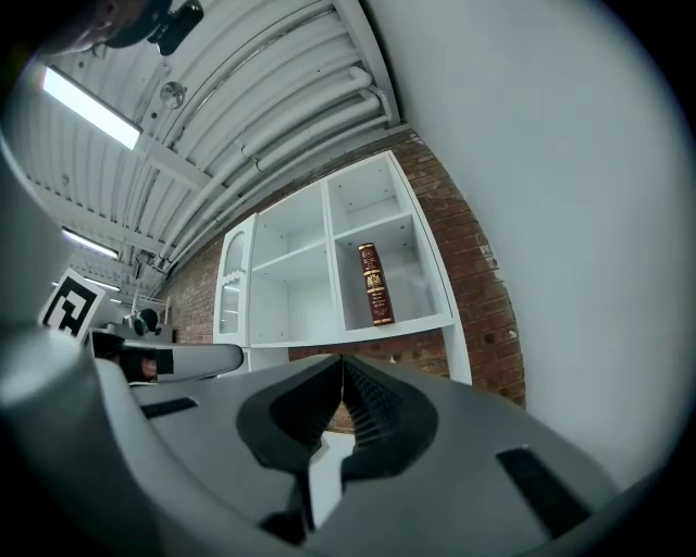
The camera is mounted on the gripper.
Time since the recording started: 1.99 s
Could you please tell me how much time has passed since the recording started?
1.99 s have passed since the recording started.
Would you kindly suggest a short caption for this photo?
Gripper facing a book on white shelves
distance from camera to the thin red book at [375, 284]?
approx. 41.0 centimeters
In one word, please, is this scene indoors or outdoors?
Indoors
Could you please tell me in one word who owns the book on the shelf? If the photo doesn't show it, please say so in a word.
Unknown
